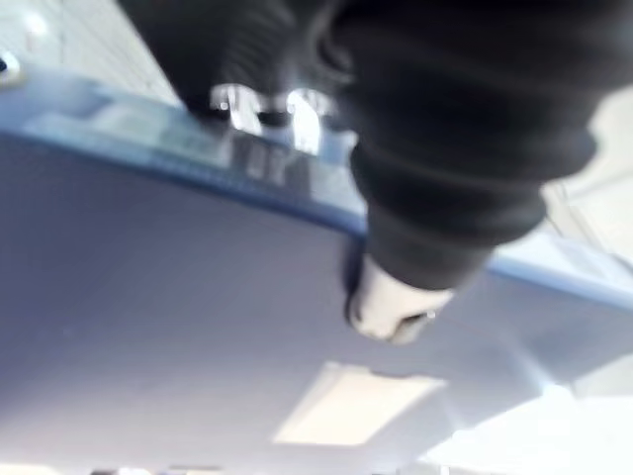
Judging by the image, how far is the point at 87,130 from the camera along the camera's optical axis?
71mm

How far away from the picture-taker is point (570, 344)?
0.458ft

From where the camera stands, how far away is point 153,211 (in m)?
0.083

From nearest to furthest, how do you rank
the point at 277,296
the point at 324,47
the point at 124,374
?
the point at 324,47 < the point at 277,296 < the point at 124,374

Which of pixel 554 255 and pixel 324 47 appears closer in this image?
pixel 324 47

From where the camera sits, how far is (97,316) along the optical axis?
0.107 m

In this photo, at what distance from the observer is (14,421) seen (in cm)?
15.1

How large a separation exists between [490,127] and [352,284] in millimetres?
68

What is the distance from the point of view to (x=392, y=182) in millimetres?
60

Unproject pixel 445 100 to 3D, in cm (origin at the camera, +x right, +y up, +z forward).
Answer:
(1.9, 2.3, 4.8)

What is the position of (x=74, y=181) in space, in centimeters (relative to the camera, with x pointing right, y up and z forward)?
(-6.4, 1.6, 7.6)

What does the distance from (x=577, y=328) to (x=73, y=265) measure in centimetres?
19.5

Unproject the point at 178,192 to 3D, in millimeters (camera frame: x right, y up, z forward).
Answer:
(-38, 13, 79)

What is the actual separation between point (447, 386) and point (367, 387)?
4.5 centimetres

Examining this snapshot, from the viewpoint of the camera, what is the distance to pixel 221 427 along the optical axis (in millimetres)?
176

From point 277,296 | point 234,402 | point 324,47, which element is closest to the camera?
point 324,47

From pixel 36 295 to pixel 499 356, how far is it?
18.8 centimetres

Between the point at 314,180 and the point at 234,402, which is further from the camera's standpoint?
the point at 234,402

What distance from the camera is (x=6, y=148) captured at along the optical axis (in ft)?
0.224

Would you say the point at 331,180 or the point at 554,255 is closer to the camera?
the point at 331,180

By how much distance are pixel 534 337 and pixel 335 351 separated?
0.294 ft

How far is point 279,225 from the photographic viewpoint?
0.088 metres

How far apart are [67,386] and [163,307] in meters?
0.080
